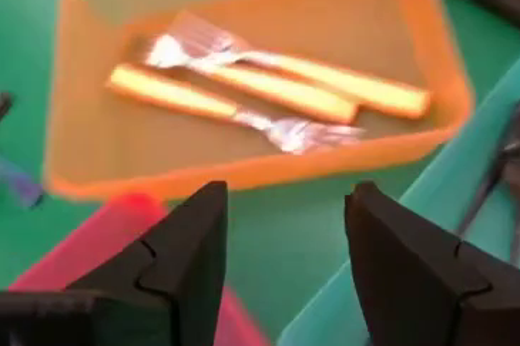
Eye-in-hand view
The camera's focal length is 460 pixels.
The left/right gap between the gripper fingers and the cream-handled fork located at [396, 98] measures 90 mm to the right.
The left/right gap between the gripper fingers and the pink tray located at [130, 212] measures 77 mm to the left.
In the gripper's forward direction, the gap from the tips to the pink tray measures 141 mm.
